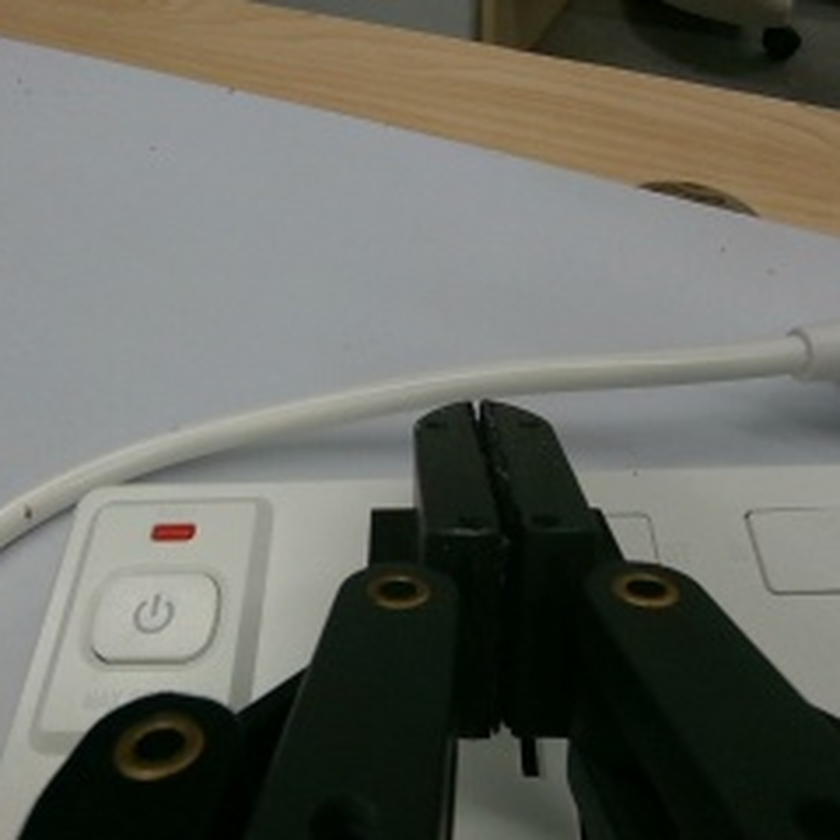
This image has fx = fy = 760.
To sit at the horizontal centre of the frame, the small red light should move right.
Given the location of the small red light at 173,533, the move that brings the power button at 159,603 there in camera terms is 0.0 centimetres to the right, 0.9 centimetres up and 0.6 centimetres forward.
